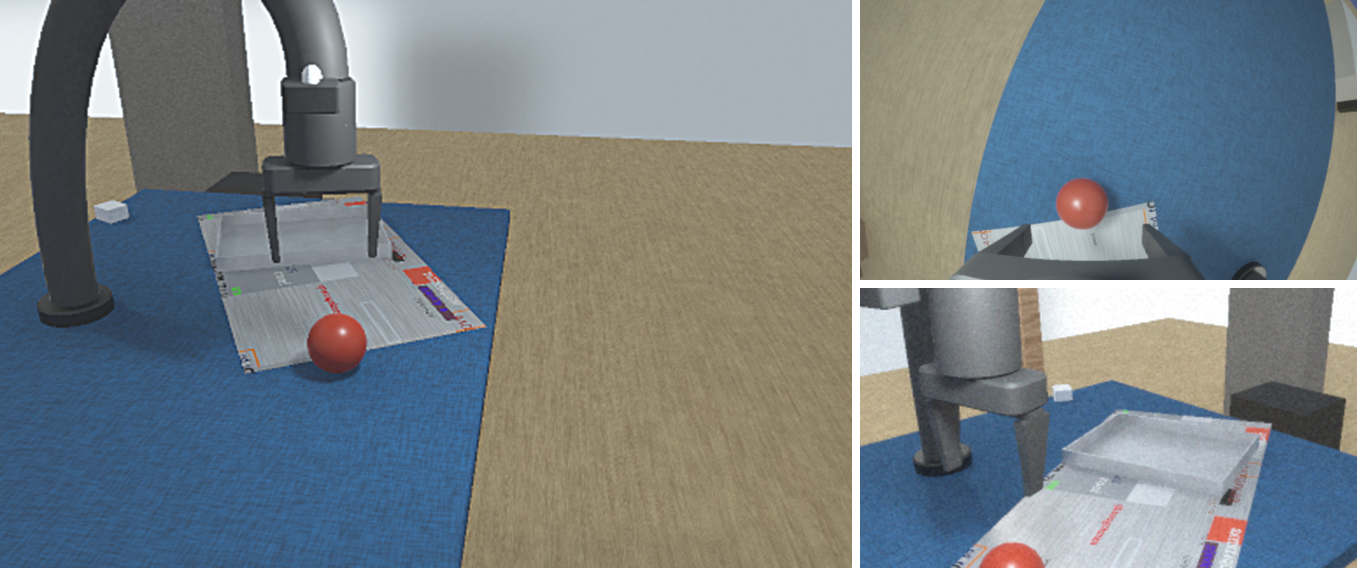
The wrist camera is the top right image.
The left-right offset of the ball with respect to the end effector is 8mm to the left.
